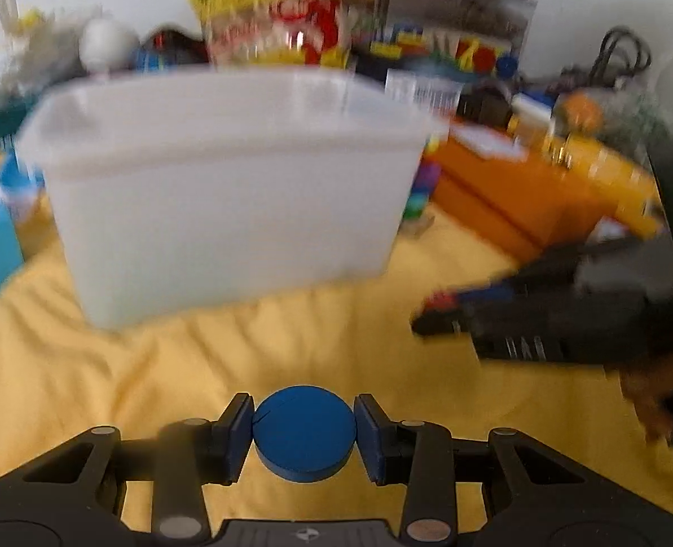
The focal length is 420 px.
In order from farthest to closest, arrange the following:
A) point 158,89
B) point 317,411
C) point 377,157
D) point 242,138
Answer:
point 158,89, point 377,157, point 242,138, point 317,411

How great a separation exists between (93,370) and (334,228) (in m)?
0.178

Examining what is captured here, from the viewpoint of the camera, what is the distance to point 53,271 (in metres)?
0.270

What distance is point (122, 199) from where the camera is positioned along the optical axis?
0.197 metres

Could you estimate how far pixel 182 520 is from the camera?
0.057 metres

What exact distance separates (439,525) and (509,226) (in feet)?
1.222

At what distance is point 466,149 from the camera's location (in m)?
0.419

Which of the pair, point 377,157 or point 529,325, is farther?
point 377,157

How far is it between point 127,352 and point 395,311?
0.619 feet

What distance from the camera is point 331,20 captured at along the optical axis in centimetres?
52.9

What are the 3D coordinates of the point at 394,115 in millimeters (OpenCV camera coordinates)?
(46, -122, 308)

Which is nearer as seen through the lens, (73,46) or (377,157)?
(377,157)

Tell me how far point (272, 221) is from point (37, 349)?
0.170 m

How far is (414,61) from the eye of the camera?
0.545 metres

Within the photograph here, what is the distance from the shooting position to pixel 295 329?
27.7 cm

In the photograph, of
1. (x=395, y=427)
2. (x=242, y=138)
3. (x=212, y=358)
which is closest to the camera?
(x=395, y=427)

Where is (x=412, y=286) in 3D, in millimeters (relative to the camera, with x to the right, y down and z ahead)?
(61, 10, 335)

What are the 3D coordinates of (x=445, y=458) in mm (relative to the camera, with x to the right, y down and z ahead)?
(24, 39, 82)

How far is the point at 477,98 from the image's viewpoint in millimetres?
464

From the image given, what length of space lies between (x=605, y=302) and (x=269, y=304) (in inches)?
8.41

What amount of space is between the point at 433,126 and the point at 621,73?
397 millimetres

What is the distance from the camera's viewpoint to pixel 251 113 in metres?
0.357

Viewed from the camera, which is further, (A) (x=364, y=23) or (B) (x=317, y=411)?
(A) (x=364, y=23)
